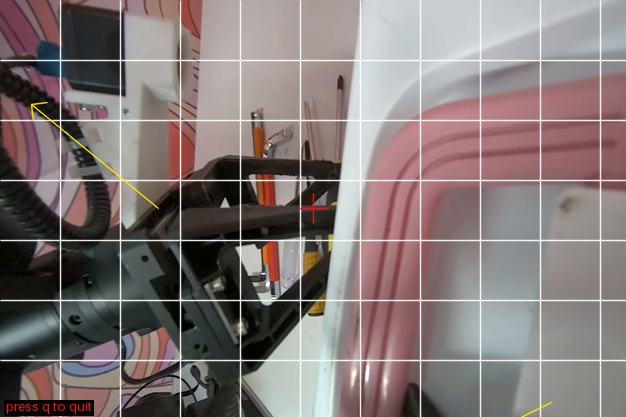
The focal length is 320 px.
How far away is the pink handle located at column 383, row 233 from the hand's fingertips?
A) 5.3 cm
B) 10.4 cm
A
